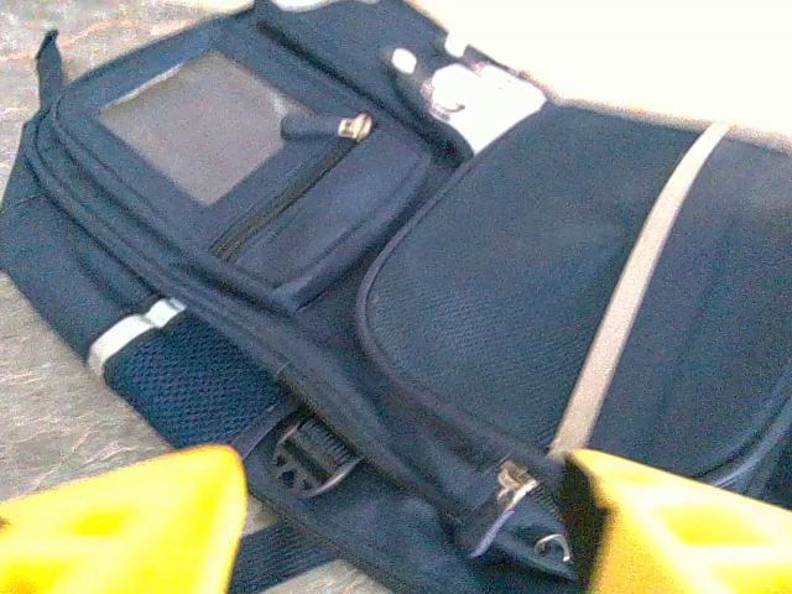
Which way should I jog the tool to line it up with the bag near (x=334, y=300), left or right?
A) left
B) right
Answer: A
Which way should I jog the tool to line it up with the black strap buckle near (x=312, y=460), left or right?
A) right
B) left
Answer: B
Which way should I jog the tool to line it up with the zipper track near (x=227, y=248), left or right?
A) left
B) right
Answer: A
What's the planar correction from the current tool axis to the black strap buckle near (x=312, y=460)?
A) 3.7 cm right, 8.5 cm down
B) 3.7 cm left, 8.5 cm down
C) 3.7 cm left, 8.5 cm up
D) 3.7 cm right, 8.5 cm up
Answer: B
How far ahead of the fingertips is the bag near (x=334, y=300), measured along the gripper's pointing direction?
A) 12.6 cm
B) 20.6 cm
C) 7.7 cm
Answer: A
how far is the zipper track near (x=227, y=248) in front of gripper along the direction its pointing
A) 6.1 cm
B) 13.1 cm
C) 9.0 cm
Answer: B
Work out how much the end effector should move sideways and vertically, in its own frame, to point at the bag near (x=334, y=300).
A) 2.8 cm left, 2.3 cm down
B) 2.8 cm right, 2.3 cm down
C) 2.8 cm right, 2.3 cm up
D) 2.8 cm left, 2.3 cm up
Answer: A
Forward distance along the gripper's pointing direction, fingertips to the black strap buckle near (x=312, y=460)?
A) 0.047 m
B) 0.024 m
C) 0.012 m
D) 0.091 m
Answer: D
